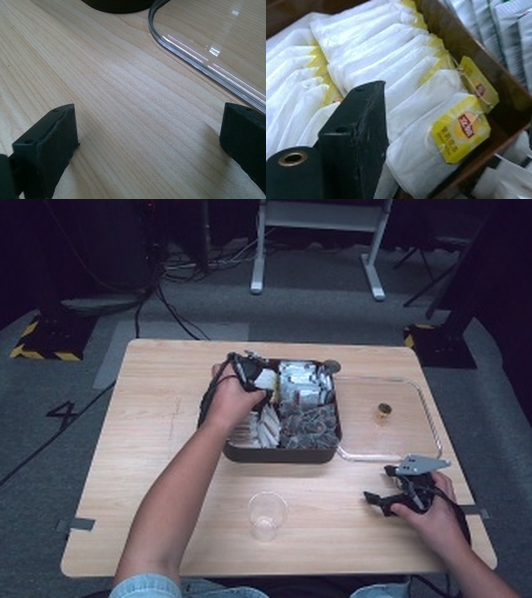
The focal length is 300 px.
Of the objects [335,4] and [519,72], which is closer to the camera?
[519,72]

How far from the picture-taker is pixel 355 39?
170mm

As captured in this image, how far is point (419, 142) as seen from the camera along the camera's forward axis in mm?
148

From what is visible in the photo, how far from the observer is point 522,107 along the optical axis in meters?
0.140

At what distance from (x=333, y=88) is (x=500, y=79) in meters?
0.089

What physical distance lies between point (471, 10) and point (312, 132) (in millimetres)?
104

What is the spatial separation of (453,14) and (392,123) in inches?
2.64

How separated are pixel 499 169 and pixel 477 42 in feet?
0.213

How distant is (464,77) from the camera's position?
176 millimetres

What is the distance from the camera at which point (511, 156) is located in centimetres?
12.4

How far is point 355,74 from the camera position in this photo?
0.161 meters

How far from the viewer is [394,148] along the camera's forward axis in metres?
0.143

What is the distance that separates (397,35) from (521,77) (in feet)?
0.240

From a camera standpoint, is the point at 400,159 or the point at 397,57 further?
the point at 397,57

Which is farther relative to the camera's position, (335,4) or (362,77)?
(335,4)

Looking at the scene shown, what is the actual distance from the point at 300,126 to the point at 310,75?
1.16 inches

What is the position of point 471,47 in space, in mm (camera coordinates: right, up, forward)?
(39, 27, 159)

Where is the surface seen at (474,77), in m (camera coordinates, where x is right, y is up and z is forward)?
(0.043, 0.013, 0.167)

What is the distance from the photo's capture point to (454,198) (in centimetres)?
14.2

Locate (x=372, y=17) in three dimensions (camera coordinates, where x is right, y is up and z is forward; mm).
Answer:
(-14, 46, 176)

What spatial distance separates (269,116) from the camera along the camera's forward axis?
15.6 cm
